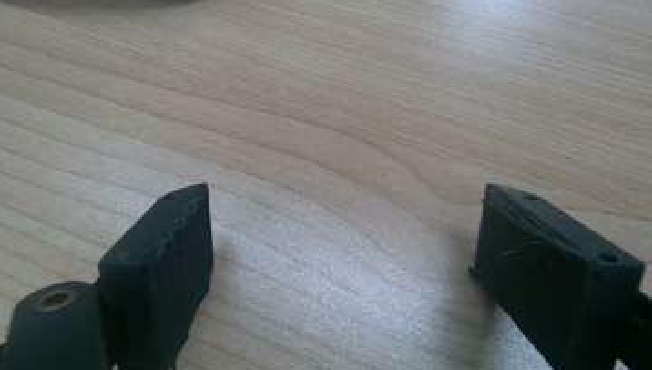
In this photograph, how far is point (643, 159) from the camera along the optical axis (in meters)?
0.126

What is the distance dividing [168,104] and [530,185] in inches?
4.67

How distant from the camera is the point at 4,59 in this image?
140 millimetres

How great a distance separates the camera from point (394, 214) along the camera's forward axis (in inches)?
4.52

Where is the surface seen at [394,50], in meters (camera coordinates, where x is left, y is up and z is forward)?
(-0.025, 0.050, 0.147)

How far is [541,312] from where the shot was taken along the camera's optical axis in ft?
0.237

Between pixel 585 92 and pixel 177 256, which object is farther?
pixel 585 92

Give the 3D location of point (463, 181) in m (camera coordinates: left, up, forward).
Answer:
(-0.041, 0.001, 0.121)

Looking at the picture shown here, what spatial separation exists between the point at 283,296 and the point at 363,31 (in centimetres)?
10.3

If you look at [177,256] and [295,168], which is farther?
[295,168]

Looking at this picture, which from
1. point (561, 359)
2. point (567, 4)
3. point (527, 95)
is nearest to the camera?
point (561, 359)

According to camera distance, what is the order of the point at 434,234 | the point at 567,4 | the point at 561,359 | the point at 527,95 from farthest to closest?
the point at 567,4 → the point at 527,95 → the point at 434,234 → the point at 561,359

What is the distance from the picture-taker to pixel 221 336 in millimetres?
98

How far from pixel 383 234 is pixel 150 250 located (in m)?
0.066

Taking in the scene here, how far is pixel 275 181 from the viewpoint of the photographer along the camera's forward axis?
119mm

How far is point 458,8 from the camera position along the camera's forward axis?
16.0 centimetres

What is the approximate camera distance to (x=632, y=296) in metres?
0.063

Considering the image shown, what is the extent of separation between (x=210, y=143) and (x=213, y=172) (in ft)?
0.036

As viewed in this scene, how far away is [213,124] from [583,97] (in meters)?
0.126

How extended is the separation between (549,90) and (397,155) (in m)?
0.061

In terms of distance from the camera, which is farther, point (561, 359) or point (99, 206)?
point (99, 206)

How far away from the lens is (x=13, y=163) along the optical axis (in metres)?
0.119

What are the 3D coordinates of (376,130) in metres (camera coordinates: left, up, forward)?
(-0.016, 0.018, 0.129)
